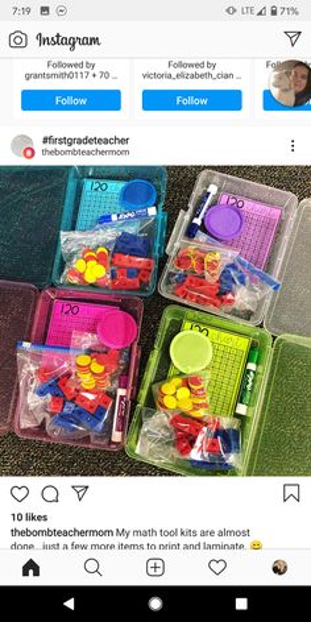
Please tell me how long the green marker at (248, 382) is. Use metres. Number only.
0.12
Find the true width of the plastic storage container at (252, 239). Use metres. Number only.
0.21
Please work out how wide the green marker at (248, 382) is. Use metres. Number only.
0.02
